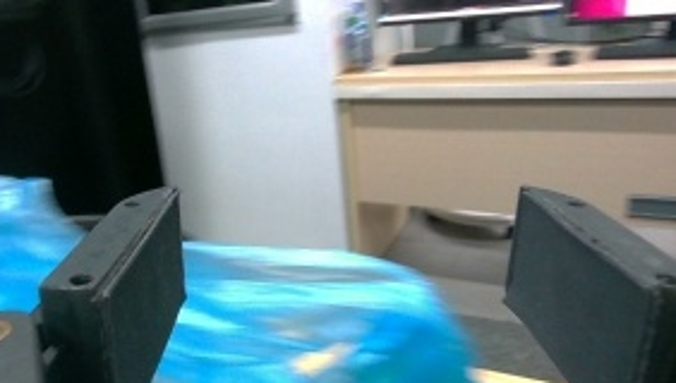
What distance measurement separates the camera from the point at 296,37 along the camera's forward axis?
157.4 centimetres

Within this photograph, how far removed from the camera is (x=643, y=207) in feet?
4.56

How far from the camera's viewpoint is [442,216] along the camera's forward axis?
2.18 m

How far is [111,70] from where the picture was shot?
62.14 inches

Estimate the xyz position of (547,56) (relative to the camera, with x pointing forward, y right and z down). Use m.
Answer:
(1.570, 0.614, -0.399)

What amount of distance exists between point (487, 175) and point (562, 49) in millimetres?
451

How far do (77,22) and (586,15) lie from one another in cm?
151.6

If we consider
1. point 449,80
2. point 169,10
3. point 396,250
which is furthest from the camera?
point 396,250

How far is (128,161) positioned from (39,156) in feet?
0.89

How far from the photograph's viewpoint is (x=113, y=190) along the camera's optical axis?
1.68m

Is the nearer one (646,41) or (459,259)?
(646,41)

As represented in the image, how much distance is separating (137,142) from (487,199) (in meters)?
1.11

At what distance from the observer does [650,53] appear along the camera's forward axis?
4.777 ft

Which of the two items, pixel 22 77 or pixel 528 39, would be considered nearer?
pixel 22 77

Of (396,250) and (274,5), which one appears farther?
(396,250)

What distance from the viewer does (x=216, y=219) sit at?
6.522 ft

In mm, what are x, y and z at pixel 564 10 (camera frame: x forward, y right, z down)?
(1621, 685, -551)

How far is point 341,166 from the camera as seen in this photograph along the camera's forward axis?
1682 millimetres

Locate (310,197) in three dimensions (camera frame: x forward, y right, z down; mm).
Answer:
(1774, -97, 20)

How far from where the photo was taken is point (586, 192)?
4.711 ft

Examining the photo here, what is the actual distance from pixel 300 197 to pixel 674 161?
1.06 meters

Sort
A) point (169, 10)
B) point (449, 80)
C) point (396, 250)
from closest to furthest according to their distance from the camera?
point (449, 80) → point (169, 10) → point (396, 250)

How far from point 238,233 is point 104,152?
582mm
